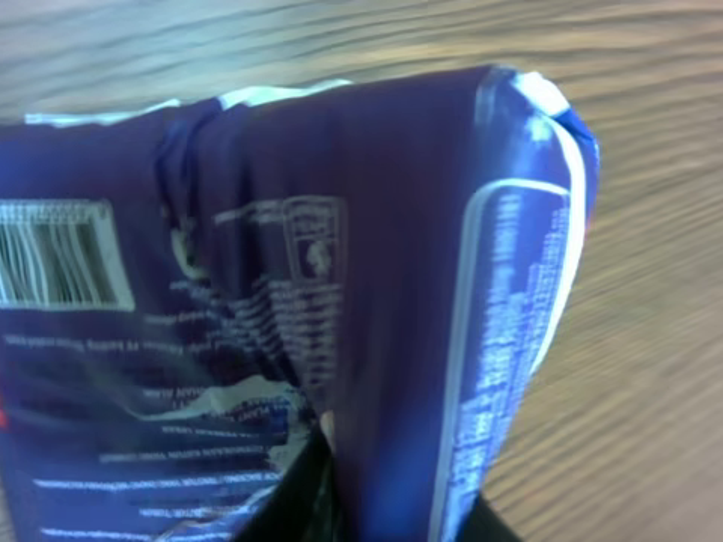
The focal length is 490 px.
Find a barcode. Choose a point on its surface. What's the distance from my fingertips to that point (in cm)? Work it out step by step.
Where the fingertips would meet: at (373, 448), depth ≈ 9.5 cm
Barcode: at (42, 241), depth ≈ 12.0 cm
Ahead = object depth - fingertip depth = 12.0 - 9.5 = 2.5 cm
Right of the fingertips ≈ -8.2 cm
Down from the fingertips ≈ -4.2 cm
Distance = √(ahead² + right² + down²) = √(2.5² + (-8.2)² + (-4.2)²) = 9.5 cm
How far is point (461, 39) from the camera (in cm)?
16.8
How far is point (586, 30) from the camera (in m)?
0.187
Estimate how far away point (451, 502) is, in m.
0.063
